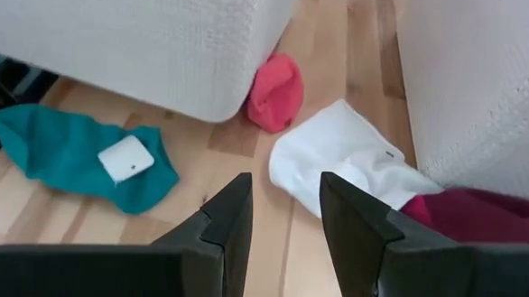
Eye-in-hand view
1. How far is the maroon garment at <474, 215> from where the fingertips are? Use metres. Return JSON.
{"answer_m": 0.20}
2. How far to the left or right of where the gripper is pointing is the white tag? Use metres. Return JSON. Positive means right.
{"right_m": -0.12}
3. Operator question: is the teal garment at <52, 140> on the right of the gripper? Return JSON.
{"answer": false}
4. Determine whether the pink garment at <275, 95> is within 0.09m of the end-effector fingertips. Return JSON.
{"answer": false}
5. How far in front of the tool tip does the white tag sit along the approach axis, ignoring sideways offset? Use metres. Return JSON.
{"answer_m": 0.13}
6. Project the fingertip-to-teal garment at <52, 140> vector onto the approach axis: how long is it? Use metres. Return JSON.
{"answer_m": 0.15}
